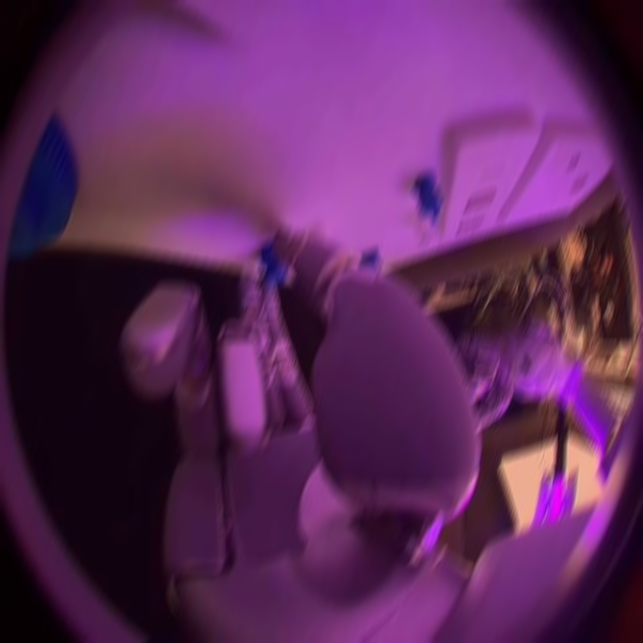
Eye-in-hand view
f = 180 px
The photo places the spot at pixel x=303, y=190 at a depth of 8.4 cm.
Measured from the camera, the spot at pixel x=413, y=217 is 12.3 cm away.
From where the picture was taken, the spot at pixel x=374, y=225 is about 12.9 cm away.
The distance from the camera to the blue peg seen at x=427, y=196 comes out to 8.4 cm.
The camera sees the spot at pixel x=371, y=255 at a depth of 17.5 cm.
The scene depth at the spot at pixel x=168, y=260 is 10.0 cm.
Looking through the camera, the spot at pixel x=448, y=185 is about 8.1 cm away.
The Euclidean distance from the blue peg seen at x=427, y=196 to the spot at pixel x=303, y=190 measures 7.2 cm.
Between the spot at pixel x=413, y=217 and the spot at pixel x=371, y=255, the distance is 5.8 cm.
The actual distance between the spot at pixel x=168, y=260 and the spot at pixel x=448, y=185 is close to 18.8 cm.
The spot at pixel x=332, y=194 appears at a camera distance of 9.1 cm.
